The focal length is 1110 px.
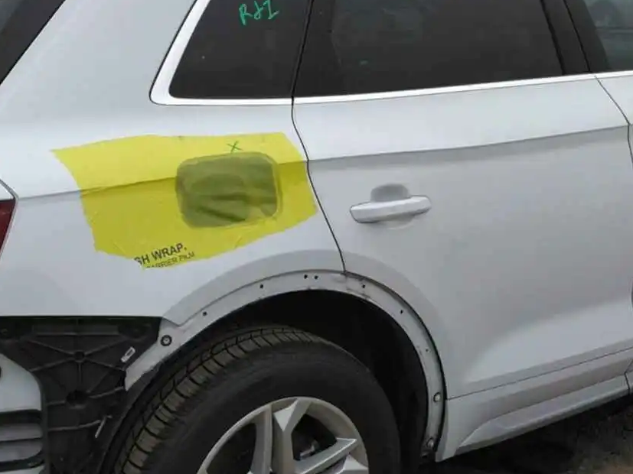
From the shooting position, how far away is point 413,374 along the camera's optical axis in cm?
290

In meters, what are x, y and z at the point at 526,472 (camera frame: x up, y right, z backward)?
(-0.79, 0.70, -3.71)

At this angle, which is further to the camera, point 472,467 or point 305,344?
point 472,467

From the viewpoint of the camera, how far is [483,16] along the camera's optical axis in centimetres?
308

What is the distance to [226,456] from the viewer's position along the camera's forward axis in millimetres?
2598

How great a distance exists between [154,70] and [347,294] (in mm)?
701

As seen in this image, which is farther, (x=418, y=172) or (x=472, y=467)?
(x=472, y=467)

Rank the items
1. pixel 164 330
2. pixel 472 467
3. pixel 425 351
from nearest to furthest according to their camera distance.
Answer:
1. pixel 164 330
2. pixel 425 351
3. pixel 472 467

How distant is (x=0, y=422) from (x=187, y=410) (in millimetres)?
395

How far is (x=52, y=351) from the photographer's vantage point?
7.38 ft

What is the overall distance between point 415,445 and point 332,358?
0.50 metres

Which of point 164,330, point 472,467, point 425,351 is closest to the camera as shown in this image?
point 164,330

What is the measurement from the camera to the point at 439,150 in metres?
2.81

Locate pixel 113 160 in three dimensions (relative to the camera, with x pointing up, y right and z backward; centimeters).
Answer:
(16, -43, -234)

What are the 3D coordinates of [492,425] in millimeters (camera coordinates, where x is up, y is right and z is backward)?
(-529, 492, -3114)

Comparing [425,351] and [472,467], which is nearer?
[425,351]

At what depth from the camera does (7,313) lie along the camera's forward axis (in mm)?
2189

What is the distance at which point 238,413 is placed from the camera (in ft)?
8.09

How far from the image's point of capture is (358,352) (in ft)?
9.60

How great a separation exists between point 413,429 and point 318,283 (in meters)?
0.61

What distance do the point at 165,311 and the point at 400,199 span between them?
70 centimetres

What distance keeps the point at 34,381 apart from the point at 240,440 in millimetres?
554

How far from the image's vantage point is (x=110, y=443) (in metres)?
2.37
